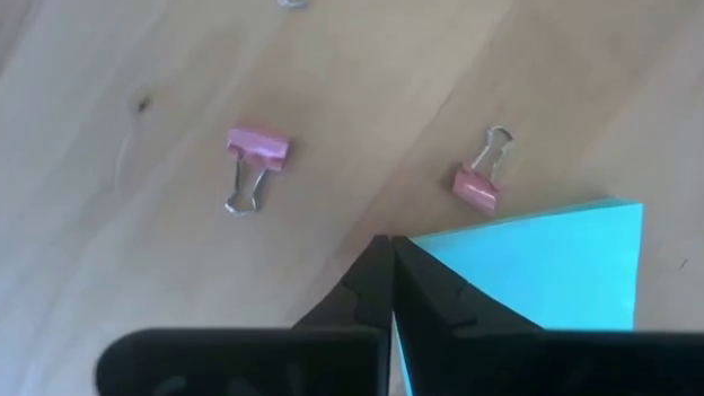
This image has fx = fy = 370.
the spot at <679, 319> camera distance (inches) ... 5
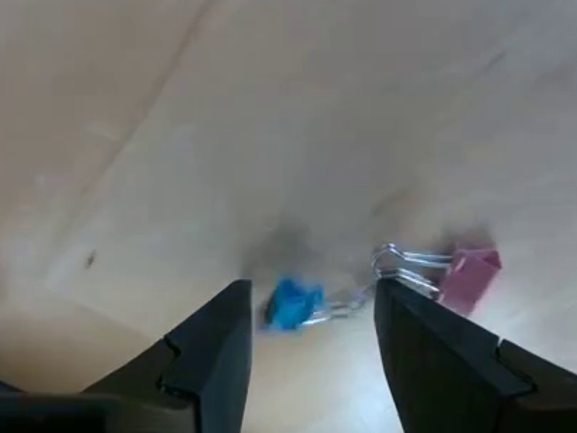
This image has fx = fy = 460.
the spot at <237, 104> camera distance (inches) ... 3
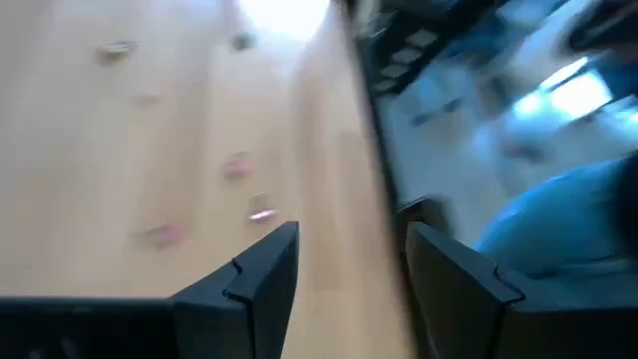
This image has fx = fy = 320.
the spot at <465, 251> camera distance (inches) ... 3
